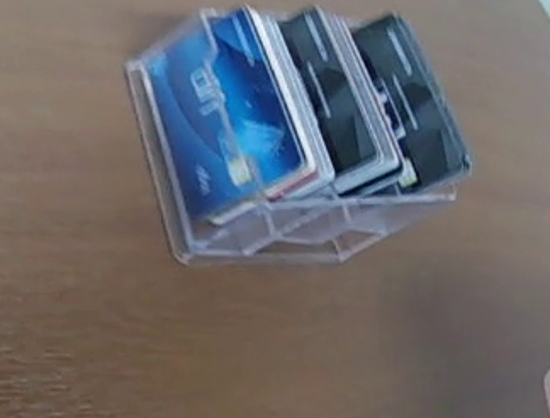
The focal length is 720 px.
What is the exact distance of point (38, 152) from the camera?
0.282 m

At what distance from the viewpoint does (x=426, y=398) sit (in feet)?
1.111

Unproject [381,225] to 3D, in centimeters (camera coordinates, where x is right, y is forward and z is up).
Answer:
(4.8, 32.3, -0.6)

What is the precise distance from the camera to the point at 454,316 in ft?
1.247

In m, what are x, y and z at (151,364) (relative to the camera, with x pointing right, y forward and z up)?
(-0.046, 0.264, -0.058)

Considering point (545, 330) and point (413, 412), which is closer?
point (413, 412)

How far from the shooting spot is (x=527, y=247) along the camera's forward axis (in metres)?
0.463

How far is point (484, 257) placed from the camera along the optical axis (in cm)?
42.5

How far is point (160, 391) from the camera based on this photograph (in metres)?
0.260

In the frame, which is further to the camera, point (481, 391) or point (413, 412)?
point (481, 391)

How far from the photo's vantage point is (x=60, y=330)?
25.0 cm

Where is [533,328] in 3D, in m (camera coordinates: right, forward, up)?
(0.164, 0.424, -0.069)

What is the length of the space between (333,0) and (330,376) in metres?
0.267

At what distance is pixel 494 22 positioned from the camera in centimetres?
62.5

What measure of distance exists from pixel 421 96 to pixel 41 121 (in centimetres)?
16.8

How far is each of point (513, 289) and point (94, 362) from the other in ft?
0.916

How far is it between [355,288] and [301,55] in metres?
0.114

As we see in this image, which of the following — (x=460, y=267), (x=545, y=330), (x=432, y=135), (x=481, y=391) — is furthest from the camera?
(x=545, y=330)

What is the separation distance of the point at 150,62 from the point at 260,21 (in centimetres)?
5.7

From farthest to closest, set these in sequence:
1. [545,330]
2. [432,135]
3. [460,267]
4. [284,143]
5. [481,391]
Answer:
[545,330] > [460,267] > [481,391] > [432,135] > [284,143]

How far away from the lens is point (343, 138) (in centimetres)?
29.9

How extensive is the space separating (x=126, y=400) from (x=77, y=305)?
0.131 feet

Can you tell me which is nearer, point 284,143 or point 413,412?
point 284,143
